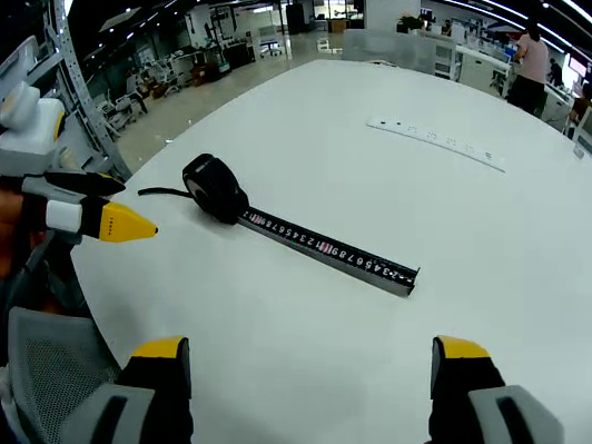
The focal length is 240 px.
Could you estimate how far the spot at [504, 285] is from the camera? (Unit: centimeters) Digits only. 19.2
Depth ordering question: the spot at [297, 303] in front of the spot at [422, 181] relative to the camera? Yes.
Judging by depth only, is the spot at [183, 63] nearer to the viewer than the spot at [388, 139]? No.
